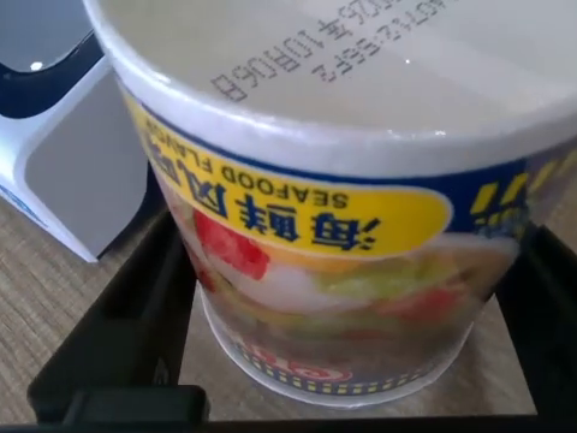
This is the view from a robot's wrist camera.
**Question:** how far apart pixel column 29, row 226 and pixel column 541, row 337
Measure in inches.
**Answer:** 6.4 inches

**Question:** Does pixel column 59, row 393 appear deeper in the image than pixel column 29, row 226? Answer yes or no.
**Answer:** No

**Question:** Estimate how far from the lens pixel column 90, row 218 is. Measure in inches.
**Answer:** 5.2 inches

